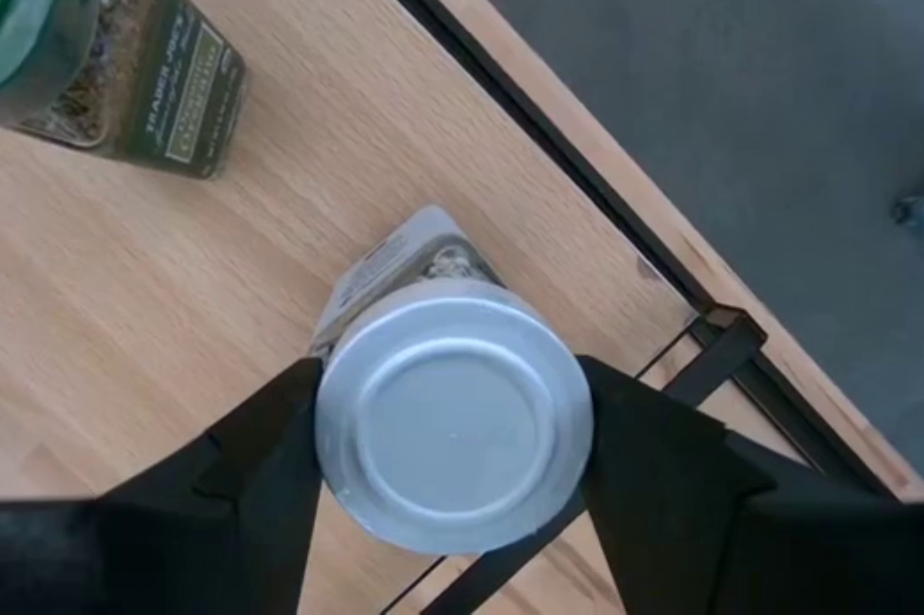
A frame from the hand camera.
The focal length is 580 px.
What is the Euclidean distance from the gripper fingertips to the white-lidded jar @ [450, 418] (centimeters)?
2.1cm
